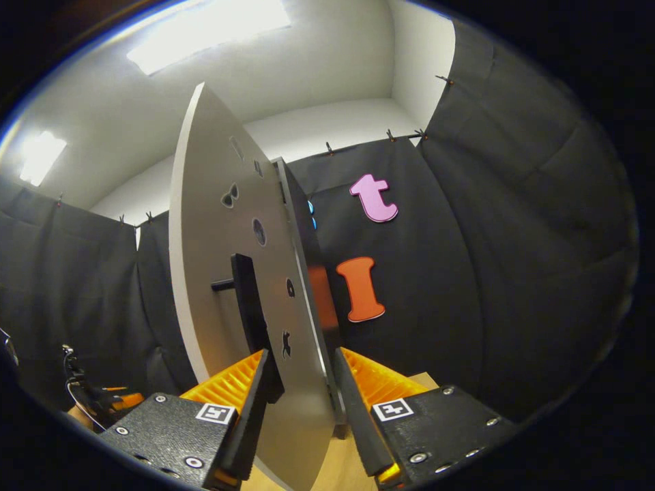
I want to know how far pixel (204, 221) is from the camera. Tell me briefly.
About 0.174 metres.

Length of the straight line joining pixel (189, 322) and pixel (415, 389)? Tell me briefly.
Looks like 0.147 metres.

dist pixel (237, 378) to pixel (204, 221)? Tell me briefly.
Straight line: 0.150 metres.

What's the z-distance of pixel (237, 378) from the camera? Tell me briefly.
0.098 metres, roughly.

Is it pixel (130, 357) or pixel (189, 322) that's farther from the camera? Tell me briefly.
Pixel (130, 357) is farther.

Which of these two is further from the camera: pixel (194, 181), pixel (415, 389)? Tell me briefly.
Pixel (194, 181) is further.

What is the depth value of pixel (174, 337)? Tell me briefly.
It's roughly 0.745 metres from the lens.

